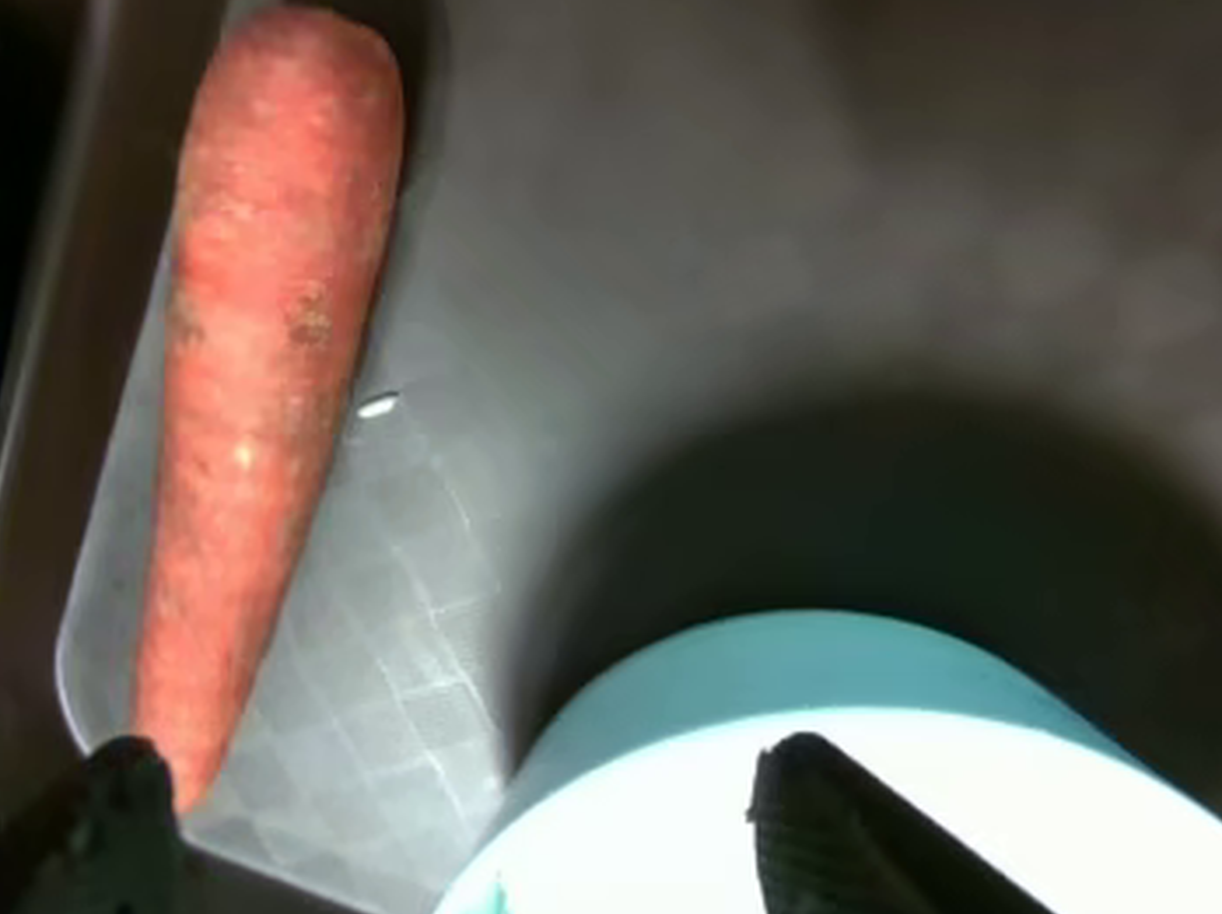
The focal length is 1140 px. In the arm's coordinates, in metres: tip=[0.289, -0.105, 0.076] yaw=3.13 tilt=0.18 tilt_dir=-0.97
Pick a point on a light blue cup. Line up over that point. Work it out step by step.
Light blue cup: pixel (947, 723)
Going straight down, the gripper lands at: (506, 453)
Offset right in the picture ~ 0.056 m
Offset up in the picture ~ -0.016 m
Picture right, in the arm's axes = (cos(yaw), sin(yaw)) = (cos(3.13), sin(3.13)) = (-1.000, 0.012)
Picture up, in the arm's axes = (-sin(yaw), cos(yaw)) = (-0.012, -1.000)
Move = offset right * picture right + offset up * picture up = 0.056 * (-1.000, 0.012) + (-0.016) * (-0.012, -1.000) = (-0.056, 0.017) m
Goal = tip + move = (0.289, -0.105) + (-0.056, 0.017) = (0.233, -0.088) m
Distance to move = sqrt((-0.056)**2 + 0.017**2) = 0.059 m
Lined up to begin with (within 0.02 m)? 0.059 >= 0.02, so no
